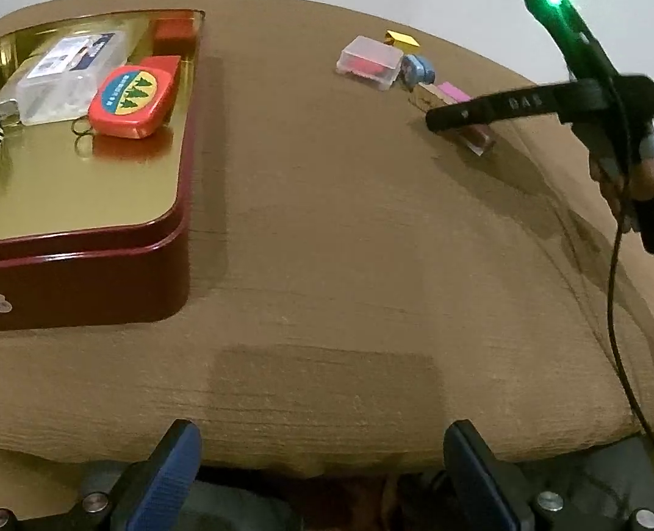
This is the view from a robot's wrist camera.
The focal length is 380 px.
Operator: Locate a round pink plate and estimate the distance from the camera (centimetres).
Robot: Not in this picture
Operator: Looking at this photo, what's the depth of pixel [253, 331]?
Robot: 15.7 centimeters
Operator: Estimate how far pixel [555, 380] lies from pixel [52, 418] in the physical scene.
Robot: 26.1 centimeters
Operator: Quick one: depth of the red oval case?
Robot: 17.7 centimeters
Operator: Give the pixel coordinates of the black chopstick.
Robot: Not visible
